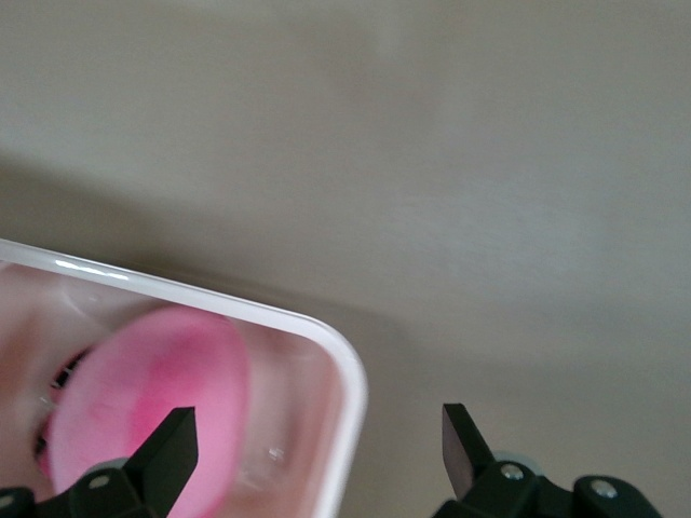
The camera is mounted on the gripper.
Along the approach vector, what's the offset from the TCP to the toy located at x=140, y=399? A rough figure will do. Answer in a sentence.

The toy located at x=140, y=399 lies ahead of the gripper tips, along the gripper axis, by 143 millimeters.

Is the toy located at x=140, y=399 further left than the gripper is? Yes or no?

yes

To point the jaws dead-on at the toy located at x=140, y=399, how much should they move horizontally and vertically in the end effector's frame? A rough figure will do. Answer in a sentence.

Aligning the claw with the toy located at x=140, y=399 in the gripper frame takes 143 millimeters left and 62 millimeters down.

